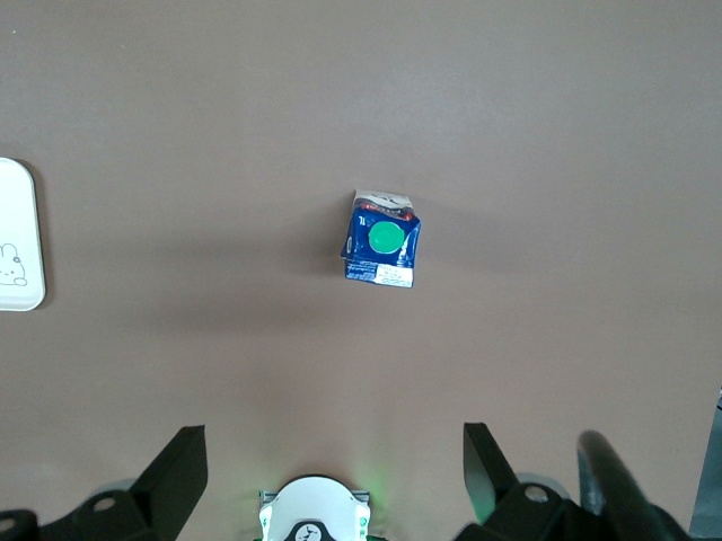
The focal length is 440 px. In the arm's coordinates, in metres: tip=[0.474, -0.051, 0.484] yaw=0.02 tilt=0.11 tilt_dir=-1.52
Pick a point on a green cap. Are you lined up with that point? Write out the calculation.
Green cap: pixel (386, 239)
Spot straight below the gripper: (348, 266)
Offset right in the image: about 0.038 m
Offset up in the image: about 0.027 m
Image right, in the arm's axes = (cos(yaw), sin(yaw)) = (cos(0.02), sin(0.02)) = (1.000, 0.020)
Image up, in the arm's axes = (-sin(yaw), cos(yaw)) = (-0.020, 1.000)
Move = offset right * image right + offset up * image up = 0.038 * (1.000, 0.020) + 0.027 * (-0.020, 1.000) = (0.037, 0.028) m
New position = tip + move = (0.474, -0.051) + (0.037, 0.028) = (0.511, -0.023) m
Distance to move = sqrt(0.037^2 + 0.028^2) = 0.046 m
Lined up (within 0.02 m)? 0.046 >= 0.02, so no
